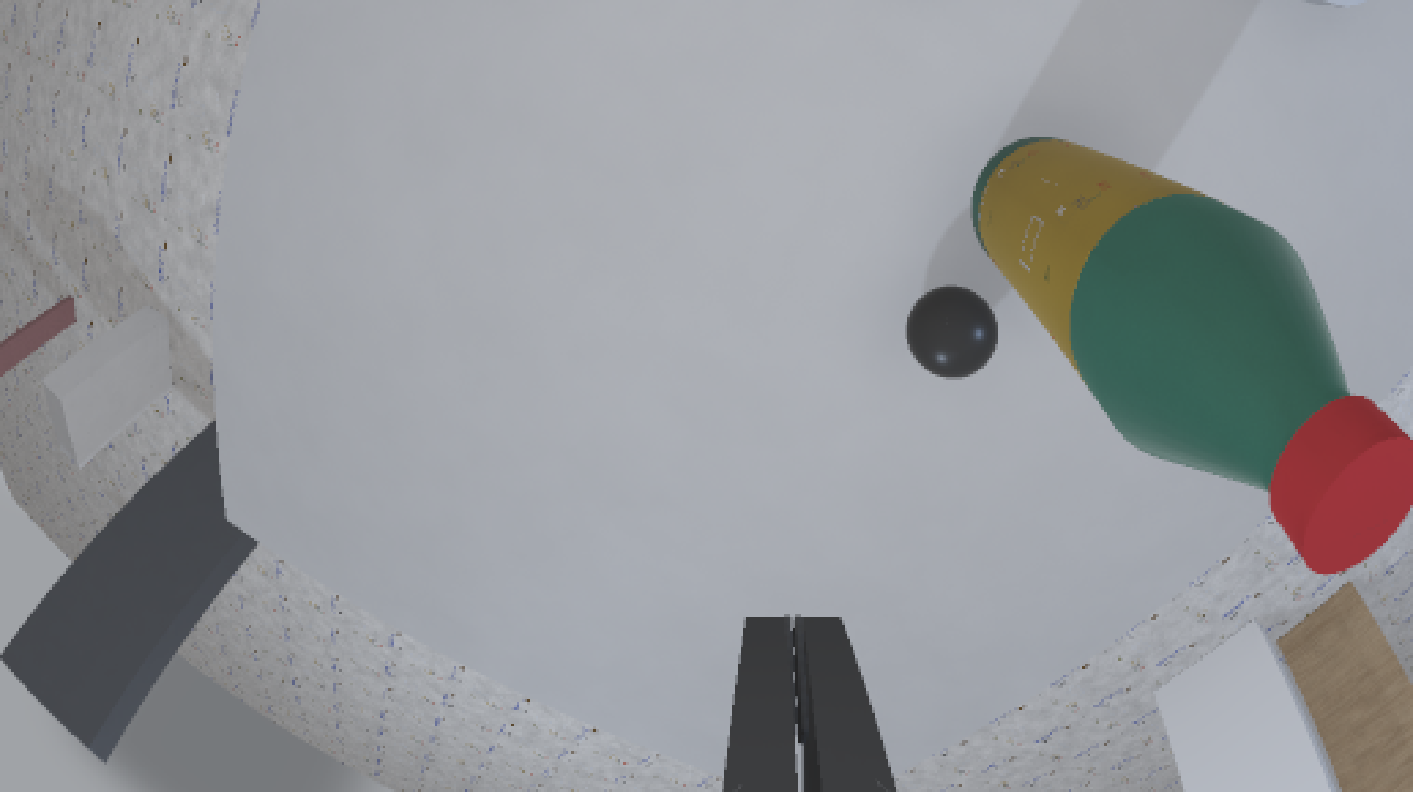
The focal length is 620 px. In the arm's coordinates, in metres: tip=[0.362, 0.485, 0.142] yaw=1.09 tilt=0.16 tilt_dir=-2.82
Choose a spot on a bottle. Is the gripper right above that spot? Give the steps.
Bottle: at (1198, 340)
Spot straight below the gripper: (814, 278)
Error right in the image ≈ 0.076 m
Error up in the image ≈ 0.052 m (as if seen from straight overhead; perspective puts the point's pixel below the landing spot)
Image right, in the arm's axes = (cos(yaw), sin(yaw)) = (cos(1.09), sin(1.09)) = (0.462, 0.887)
Image up, in the arm's axes = (-sin(yaw), cos(yaw)) = (-0.887, 0.462)
Move = error right × image right + error up × image up = 0.076 × (0.462, 0.887) + 0.052 × (-0.887, 0.462) = (-0.011, 0.091) m
Goal = tip + move = (0.362, 0.485) + (-0.011, 0.091) = (0.351, 0.576) m
Length of the move = √((-0.011)² + 0.091²) = 0.092 m
Lined up (within 0.02 m)? 0.092 ≥ 0.02, so no
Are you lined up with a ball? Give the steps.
Ball: at (952, 331)
Spot straight below the gripper: (814, 278)
Error right in the image ≈ 0.056 m
Error up in the image ≈ -0.004 m
Image right, in the arm's axes = (cos(yaw), sin(yaw)) = (cos(1.09), sin(1.09)) = (0.462, 0.887)
Image up, in the arm's axes = (-sin(yaw), cos(yaw)) = (-0.887, 0.462)
Move = error right × image right + error up × image up = 0.056 × (0.462, 0.887) + (-0.004) × (-0.887, 0.462) = (0.029, 0.048) m
Goal = tip + move = (0.362, 0.485) + (0.029, 0.048) = (0.391, 0.533) m
Length of the move = √(0.029² + 0.048²) = 0.056 m
Lined up (within 0.02 m)? 0.056 ≥ 0.02, so no
